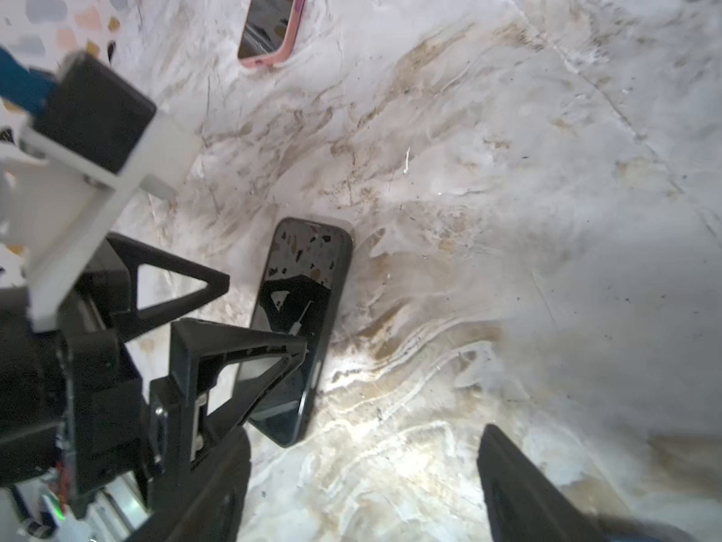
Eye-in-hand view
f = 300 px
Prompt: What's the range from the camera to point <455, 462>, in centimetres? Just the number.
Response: 16.6

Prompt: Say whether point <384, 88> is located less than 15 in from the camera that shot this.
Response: Yes

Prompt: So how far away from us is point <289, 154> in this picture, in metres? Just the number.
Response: 0.272

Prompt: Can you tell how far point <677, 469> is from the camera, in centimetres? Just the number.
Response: 12.4

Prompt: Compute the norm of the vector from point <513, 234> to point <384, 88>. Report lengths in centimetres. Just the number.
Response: 14.4

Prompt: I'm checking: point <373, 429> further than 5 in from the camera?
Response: Yes

